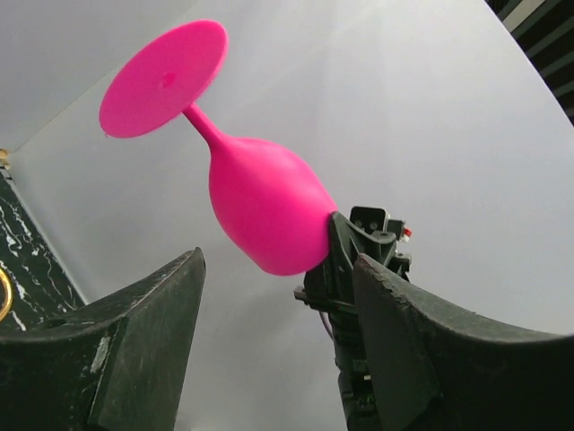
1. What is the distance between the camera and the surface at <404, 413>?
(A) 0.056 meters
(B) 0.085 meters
(B) 0.085 meters
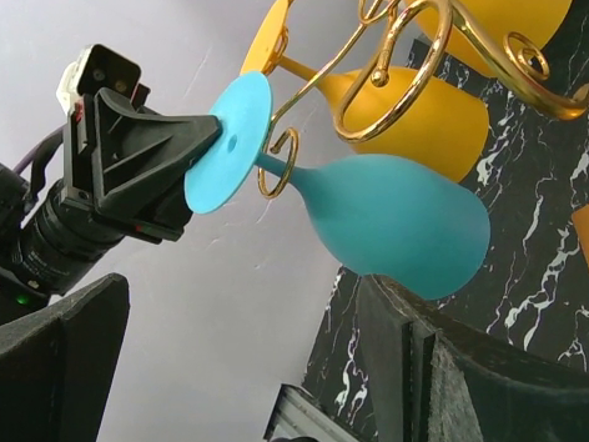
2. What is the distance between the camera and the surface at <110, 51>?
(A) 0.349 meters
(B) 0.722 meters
(A) 0.349 meters
